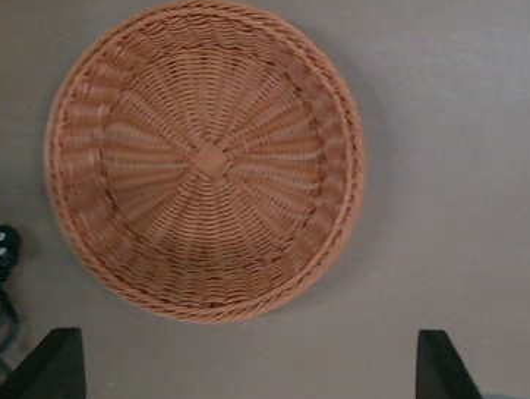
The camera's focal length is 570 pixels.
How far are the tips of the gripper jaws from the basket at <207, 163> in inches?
15.8

